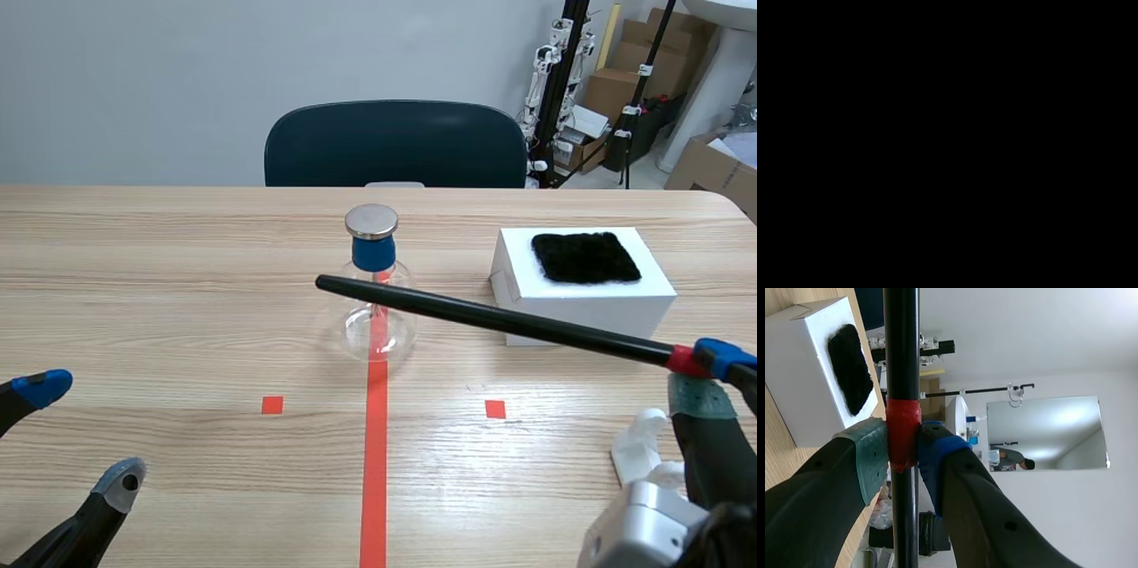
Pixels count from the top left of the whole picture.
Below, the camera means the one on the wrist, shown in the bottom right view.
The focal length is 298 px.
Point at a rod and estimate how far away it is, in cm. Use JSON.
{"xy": [900, 326], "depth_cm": 9.9}
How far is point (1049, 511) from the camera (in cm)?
241.8
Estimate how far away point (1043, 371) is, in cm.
260.9
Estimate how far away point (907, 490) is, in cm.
12.1
